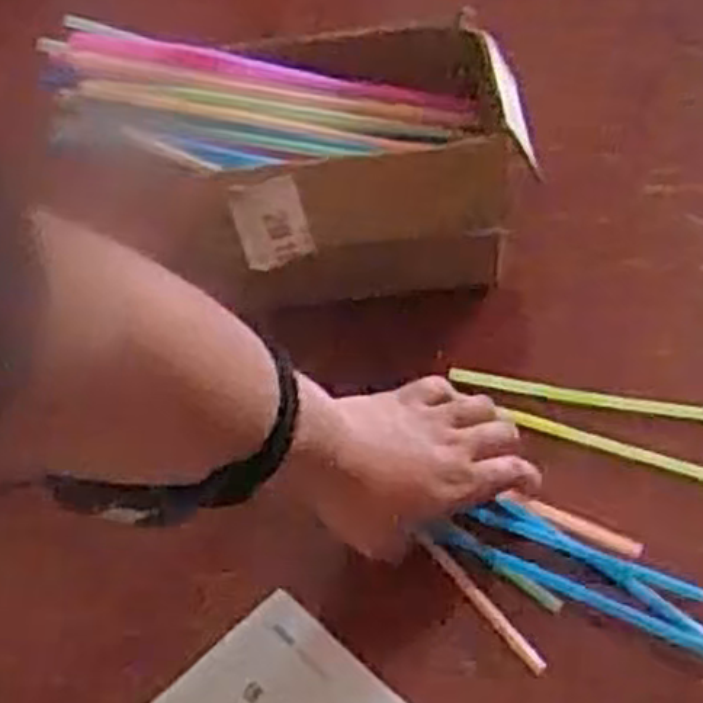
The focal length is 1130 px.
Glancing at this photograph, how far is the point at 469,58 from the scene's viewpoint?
717mm

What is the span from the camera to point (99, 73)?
65.7cm

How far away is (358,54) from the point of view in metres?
0.718

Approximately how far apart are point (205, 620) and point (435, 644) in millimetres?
123

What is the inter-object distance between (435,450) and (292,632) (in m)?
0.125

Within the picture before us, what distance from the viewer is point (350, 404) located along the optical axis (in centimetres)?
58.2

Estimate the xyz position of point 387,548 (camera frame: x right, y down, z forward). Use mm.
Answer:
(19, 107, 613)

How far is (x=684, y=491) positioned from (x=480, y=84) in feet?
0.928

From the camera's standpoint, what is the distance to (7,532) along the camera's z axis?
60.7 cm

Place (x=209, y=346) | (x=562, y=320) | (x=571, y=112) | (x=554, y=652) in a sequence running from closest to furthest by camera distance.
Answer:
(x=209, y=346) < (x=554, y=652) < (x=562, y=320) < (x=571, y=112)

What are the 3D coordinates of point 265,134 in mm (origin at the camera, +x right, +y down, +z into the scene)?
(-52, -130, 678)

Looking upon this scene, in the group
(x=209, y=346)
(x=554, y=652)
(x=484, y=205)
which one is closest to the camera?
(x=209, y=346)

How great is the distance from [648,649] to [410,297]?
276mm

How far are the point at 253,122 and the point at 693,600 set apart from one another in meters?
0.370

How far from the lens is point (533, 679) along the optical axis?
22.83 inches

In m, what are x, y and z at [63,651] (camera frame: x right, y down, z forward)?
(-0.151, 0.157, 0.592)

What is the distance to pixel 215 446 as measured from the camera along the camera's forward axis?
1.358ft

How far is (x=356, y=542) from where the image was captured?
0.613 m

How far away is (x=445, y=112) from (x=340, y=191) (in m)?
0.102

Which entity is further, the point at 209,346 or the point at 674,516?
the point at 674,516

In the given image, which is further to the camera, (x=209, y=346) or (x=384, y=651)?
(x=384, y=651)

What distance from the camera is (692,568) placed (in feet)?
1.987

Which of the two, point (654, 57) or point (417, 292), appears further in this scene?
point (654, 57)
